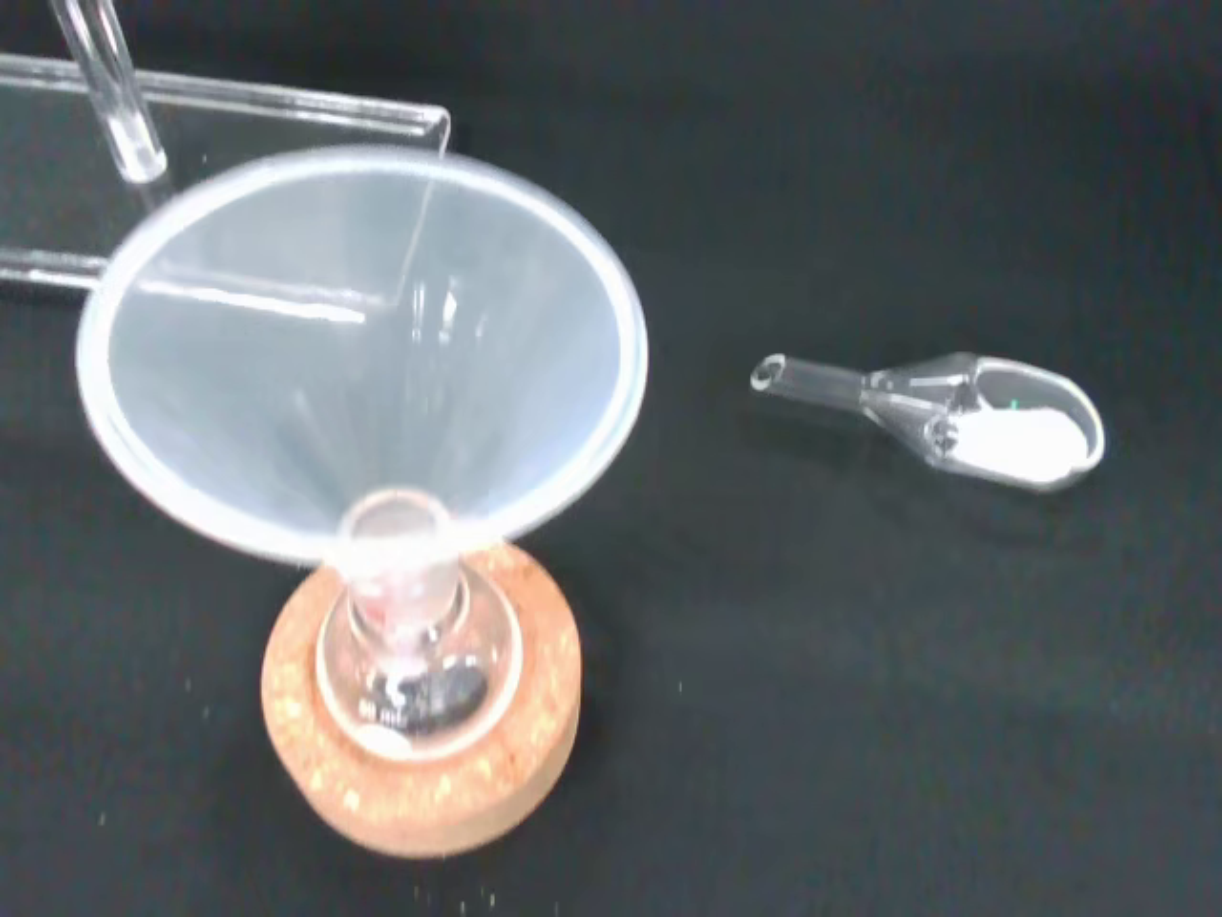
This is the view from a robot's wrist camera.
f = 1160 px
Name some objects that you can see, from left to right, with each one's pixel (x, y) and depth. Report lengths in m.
clear glass tray: [65, 205], 0.405 m
round-bottom glass flask: [421, 654], 0.267 m
glass weighing funnel: [999, 421], 0.361 m
white powder: [1033, 446], 0.361 m

